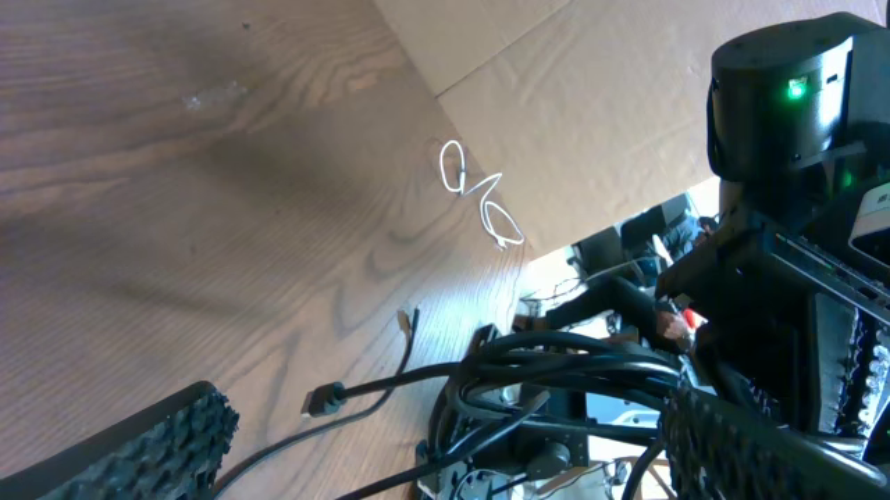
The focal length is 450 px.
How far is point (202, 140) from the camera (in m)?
0.41
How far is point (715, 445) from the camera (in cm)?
8.0
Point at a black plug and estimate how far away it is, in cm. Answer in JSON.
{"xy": [323, 403], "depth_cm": 38.9}
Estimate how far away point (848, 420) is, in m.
0.16
